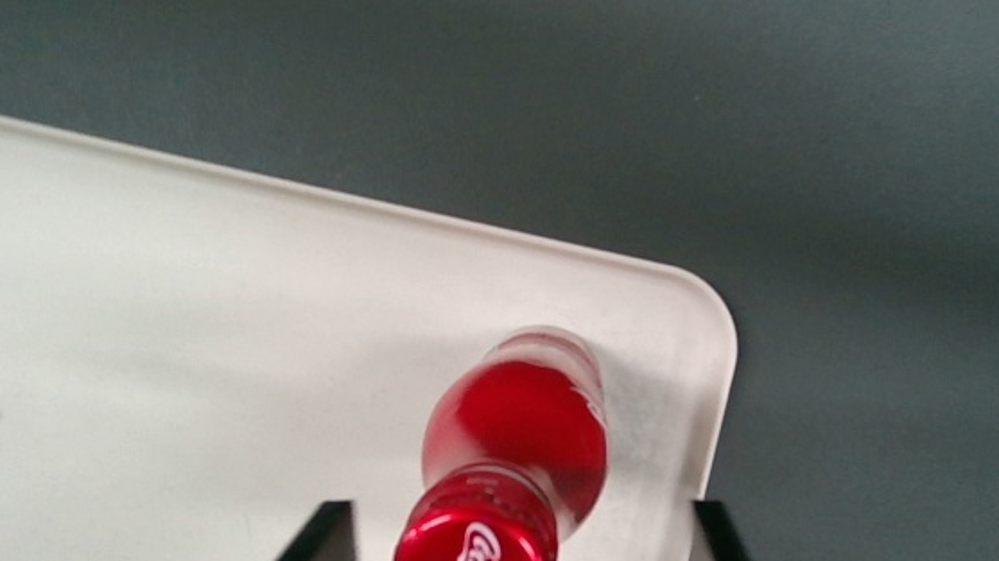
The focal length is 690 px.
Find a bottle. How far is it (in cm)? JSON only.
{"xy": [506, 533], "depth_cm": 12.1}
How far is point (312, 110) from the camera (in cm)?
29.6
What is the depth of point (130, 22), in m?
0.296
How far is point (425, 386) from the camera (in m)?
0.297
